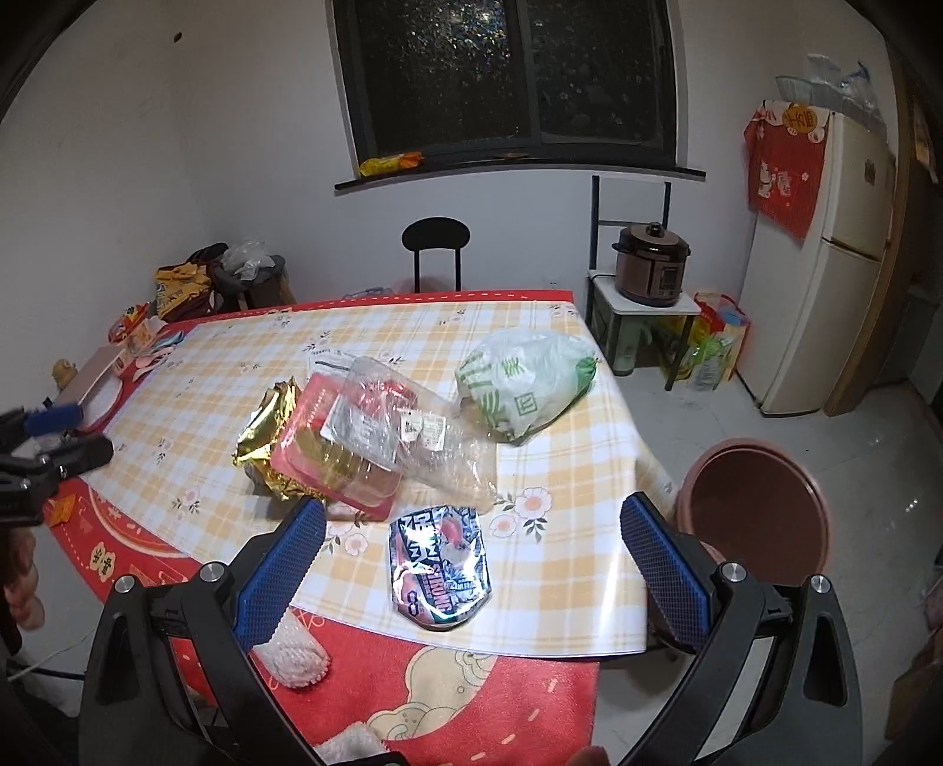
Pick the farther one: the snack packet or the brown bin. -> The brown bin, it's more distant.
Determine the physical width of the white-green bag. -> Something like 16.1 centimetres.
Measure the table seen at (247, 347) to the brown bin seen at (761, 513), straight line. -> Best guess: 104.6 centimetres.
If you measured from the camera, would the table or the white-green bag be closer? -> I'd say the white-green bag.
